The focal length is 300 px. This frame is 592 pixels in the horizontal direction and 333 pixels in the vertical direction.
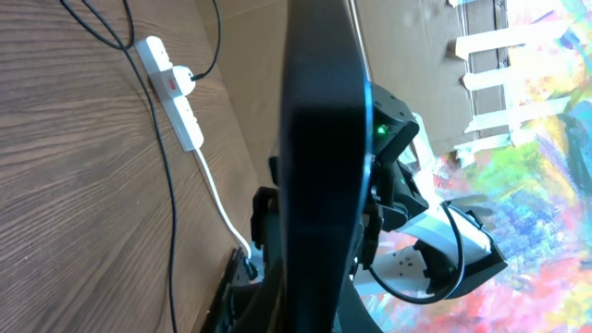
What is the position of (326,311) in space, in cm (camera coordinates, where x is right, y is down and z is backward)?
(0.6, 3.0, -6.3)

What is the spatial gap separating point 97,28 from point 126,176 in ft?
0.70

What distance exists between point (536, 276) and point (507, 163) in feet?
1.77

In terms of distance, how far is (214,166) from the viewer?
68.2cm

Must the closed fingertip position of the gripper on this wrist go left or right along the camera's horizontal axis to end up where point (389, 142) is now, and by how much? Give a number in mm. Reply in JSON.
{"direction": "right", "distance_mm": 88}

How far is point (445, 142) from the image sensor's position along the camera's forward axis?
100.1cm

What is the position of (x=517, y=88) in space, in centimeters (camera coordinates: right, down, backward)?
(69.6, -24.7, -93.7)

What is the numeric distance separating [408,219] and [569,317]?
4.877 feet

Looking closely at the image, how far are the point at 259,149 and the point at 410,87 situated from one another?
523mm

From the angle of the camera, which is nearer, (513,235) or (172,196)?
(172,196)

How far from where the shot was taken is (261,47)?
0.91 meters

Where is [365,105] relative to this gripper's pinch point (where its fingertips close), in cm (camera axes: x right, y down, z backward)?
(1.1, -4.2, 5.4)

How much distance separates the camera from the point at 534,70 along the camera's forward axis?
91.9cm

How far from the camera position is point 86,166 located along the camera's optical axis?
1.080ft

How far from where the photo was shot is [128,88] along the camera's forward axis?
44.3cm

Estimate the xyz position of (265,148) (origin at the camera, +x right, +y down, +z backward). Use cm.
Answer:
(-10.7, -6.2, -101.3)

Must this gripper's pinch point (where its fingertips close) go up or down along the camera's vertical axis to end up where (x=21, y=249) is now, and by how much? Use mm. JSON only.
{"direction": "down", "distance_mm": 34}

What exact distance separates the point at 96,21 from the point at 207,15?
534 mm

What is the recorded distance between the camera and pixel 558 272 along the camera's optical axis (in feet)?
3.88

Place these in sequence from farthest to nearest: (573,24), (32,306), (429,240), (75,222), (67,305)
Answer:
(573,24), (429,240), (75,222), (67,305), (32,306)

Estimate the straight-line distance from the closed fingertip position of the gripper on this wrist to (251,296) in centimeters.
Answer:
46.9

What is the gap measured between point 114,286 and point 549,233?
1.41 m

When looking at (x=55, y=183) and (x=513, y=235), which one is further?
(x=513, y=235)

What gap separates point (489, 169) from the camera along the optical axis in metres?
1.03

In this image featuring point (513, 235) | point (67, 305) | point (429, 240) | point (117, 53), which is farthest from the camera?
point (513, 235)

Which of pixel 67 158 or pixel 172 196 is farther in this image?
pixel 172 196

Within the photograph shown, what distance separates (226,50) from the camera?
0.91 metres
